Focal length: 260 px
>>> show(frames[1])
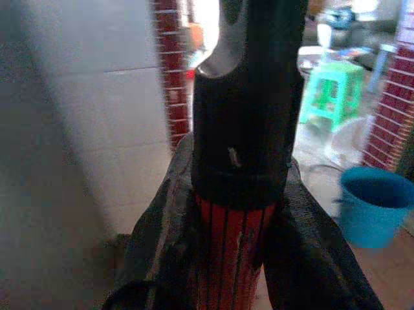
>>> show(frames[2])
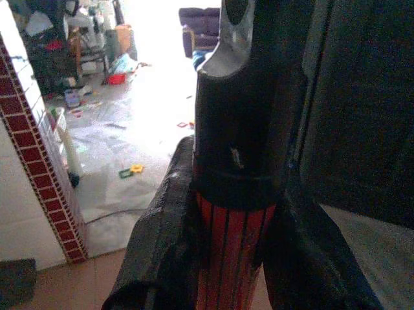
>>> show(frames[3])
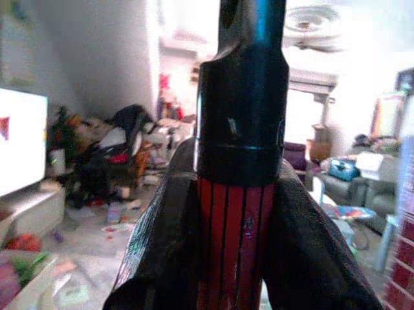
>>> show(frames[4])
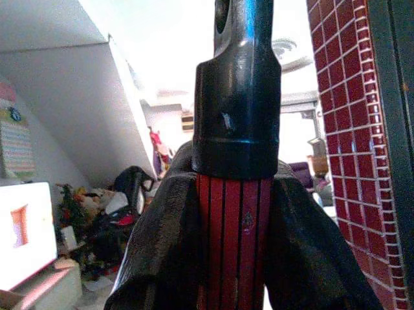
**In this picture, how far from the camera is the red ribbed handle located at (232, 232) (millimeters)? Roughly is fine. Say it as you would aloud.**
sixty-five millimetres

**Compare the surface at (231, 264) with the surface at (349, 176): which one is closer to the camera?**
the surface at (231, 264)

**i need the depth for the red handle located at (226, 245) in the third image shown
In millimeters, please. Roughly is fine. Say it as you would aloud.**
sixty-four millimetres

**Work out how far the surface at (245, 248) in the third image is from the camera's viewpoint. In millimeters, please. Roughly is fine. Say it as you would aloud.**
sixty-four millimetres

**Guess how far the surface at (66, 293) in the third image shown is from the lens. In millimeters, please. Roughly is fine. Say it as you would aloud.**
one thousand one hundred fifty-five millimetres

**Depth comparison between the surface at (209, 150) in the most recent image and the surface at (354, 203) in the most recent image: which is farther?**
the surface at (354, 203) in the most recent image

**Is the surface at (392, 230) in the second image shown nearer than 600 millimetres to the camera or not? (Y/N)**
N

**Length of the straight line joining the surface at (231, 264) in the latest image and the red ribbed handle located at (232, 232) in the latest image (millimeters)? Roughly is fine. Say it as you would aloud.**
nine millimetres

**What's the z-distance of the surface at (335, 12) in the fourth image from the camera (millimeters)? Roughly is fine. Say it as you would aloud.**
five hundred two millimetres

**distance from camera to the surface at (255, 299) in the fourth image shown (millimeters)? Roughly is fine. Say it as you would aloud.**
seventy-one millimetres

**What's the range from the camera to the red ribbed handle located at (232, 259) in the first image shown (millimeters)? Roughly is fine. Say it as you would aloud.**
sixty-nine millimetres

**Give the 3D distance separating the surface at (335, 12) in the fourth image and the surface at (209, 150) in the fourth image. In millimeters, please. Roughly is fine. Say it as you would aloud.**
five hundred seventy-two millimetres

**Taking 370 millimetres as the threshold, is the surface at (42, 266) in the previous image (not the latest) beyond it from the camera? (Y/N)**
Y

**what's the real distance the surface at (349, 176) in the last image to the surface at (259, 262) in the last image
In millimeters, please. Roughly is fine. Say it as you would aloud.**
five hundred twenty-seven millimetres

